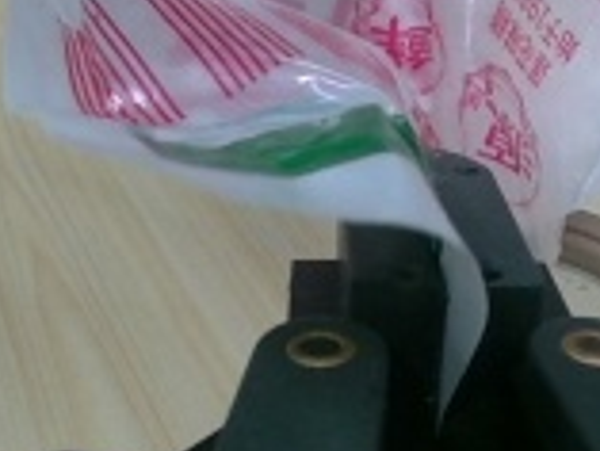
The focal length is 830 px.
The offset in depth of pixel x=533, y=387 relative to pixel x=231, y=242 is -22.4 centimetres.
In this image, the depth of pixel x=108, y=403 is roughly 26.6 centimetres.
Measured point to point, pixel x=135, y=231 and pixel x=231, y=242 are 3.7 centimetres apart.
